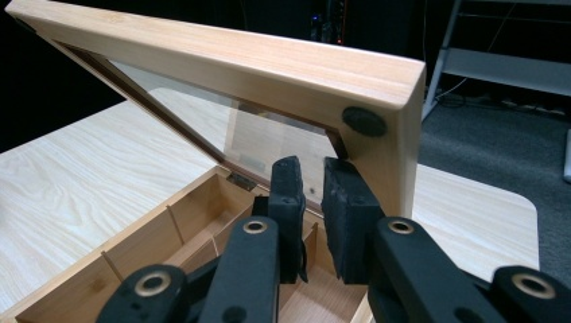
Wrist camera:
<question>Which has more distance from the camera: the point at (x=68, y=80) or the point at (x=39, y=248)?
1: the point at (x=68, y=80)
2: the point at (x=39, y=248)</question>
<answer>1</answer>
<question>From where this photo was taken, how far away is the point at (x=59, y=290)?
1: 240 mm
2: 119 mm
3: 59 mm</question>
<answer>1</answer>
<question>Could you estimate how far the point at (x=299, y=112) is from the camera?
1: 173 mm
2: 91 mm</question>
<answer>2</answer>
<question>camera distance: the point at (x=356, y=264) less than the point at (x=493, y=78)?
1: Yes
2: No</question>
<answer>1</answer>
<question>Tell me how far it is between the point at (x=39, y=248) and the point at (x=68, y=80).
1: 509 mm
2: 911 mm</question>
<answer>2</answer>
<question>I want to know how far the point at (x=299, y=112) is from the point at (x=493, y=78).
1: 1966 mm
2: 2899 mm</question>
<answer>1</answer>
